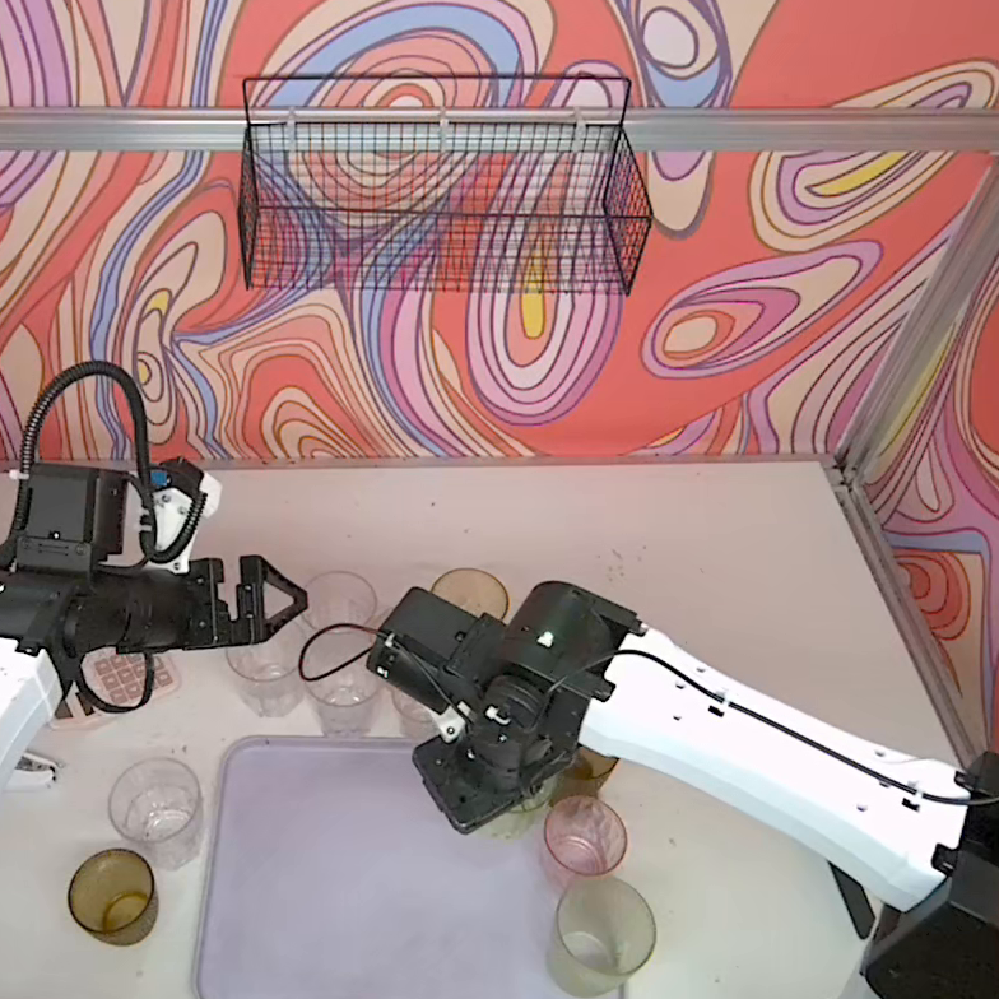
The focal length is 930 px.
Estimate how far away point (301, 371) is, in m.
1.164
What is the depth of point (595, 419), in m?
1.217
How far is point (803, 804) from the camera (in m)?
0.465
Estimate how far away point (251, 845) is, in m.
0.915
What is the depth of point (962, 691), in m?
1.068
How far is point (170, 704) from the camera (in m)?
1.005
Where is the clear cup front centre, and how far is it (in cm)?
(386, 949), 84.1 cm
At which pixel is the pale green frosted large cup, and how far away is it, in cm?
(603, 930), 83.7 cm
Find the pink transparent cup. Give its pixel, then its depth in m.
(586, 835), 0.891 m
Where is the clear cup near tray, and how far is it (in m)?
(157, 803), 0.916 m
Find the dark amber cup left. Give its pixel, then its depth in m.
(114, 896), 0.857 m
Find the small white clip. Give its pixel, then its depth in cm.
(37, 774), 93.5 cm
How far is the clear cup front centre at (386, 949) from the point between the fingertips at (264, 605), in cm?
33.4
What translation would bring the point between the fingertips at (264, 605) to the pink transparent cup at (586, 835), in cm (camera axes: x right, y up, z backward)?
29.6, -22.4, -10.6
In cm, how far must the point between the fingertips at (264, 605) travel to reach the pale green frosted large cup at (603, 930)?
42.2
